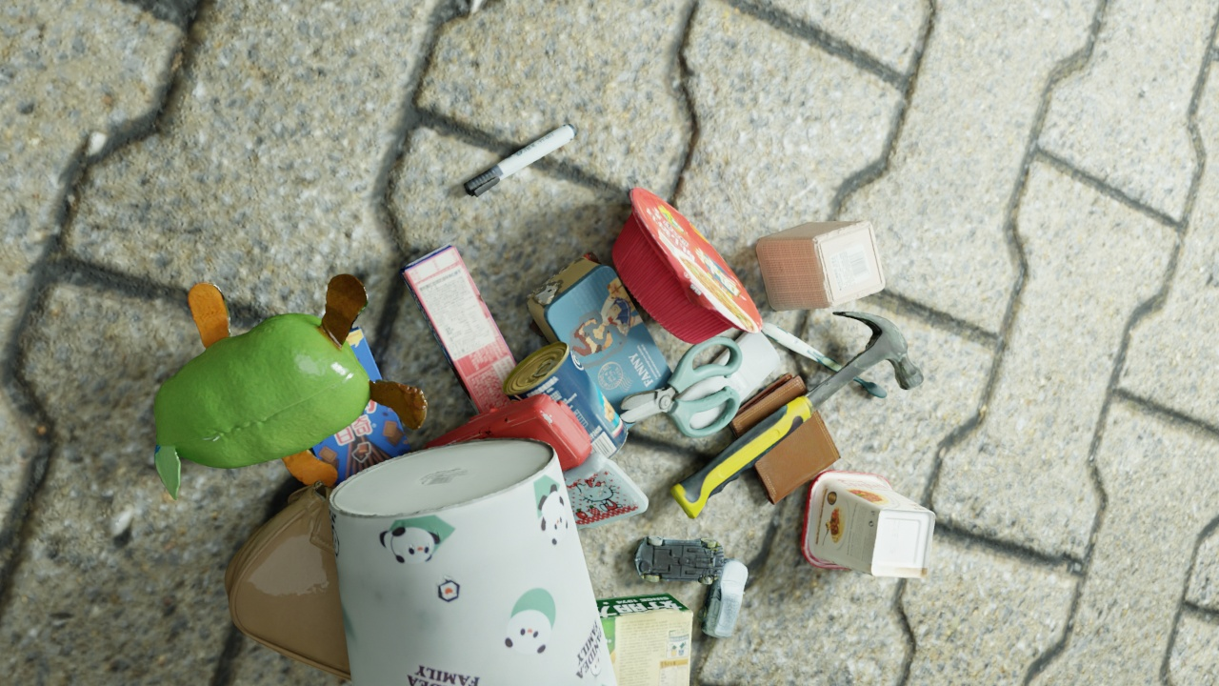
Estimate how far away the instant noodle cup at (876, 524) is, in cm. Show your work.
Edge pixels: (803, 524), (935, 524)
True span ≈ 15.1 cm
Span in pixels = 935 - 803 = 132 px
Focal length ≈ 870 px
Depth = focal length × true span / span in pixels = 870 × 15.1 / 132 = 99.5 cm
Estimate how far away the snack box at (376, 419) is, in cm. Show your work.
Edge pixels: (352, 329), (404, 453)
True span ≈ 13.0 cm
Span in pixels = √((404 - 352)² + (453 - 329)²) = 134 px
Depth = focal length × true span / span in pixels = 870 × 13.0 / 134 = 84.4 cm
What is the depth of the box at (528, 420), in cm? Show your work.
Edge pixels: (473, 417), (647, 509)
True span ≈ 18.8 cm
Span in pixels = √((647 - 473)² + (509 - 417)²) = 197 px
Depth = focal length × true span / span in pixels = 870 × 18.8 / 197 = 83.0 cm
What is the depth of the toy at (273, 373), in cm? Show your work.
Edge pixels: (154, 400), (426, 400)
True span ≈ 23.9 cm
Span in pixels = 426 - 154 = 272 px
Depth = focal length × true span / span in pixels = 870 × 23.9 / 272 = 76.4 cm
